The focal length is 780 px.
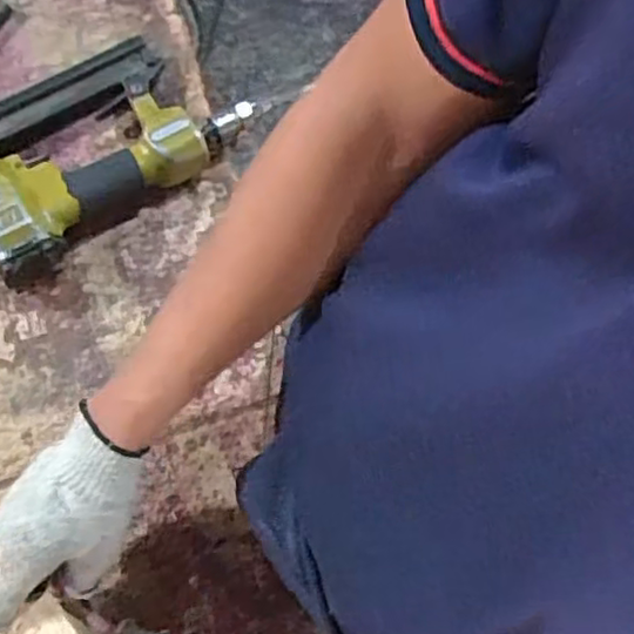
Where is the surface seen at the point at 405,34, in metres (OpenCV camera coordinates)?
(0.037, -0.122, 0.372)

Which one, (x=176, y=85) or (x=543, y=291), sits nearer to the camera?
(x=543, y=291)

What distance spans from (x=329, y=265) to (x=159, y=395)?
124 millimetres

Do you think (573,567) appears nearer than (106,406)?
Yes

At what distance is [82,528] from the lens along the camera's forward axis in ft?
1.498

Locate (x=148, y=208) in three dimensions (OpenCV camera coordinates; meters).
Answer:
(-0.142, -0.089, 0.656)

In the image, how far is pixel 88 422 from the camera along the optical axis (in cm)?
46.6

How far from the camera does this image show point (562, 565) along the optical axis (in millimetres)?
282

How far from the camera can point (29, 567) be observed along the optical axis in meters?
0.447

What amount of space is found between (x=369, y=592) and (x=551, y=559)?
0.127 m

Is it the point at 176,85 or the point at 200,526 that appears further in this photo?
the point at 176,85

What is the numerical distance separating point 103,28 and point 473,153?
47.6 centimetres

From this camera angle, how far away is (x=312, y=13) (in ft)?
5.032

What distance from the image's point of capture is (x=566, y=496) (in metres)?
0.269

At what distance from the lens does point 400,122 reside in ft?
1.300

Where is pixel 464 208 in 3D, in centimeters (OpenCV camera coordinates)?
(5.9, -4.3, 33.9)

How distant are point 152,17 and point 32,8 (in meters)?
0.104

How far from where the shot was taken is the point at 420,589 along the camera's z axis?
1.147 feet

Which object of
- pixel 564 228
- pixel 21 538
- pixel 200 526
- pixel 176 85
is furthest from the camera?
pixel 176 85

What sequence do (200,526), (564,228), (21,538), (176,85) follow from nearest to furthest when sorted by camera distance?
(564,228), (21,538), (200,526), (176,85)

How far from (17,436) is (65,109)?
27.1 centimetres

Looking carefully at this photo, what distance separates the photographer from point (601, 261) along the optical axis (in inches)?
9.75

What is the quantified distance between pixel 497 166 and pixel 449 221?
0.109 feet
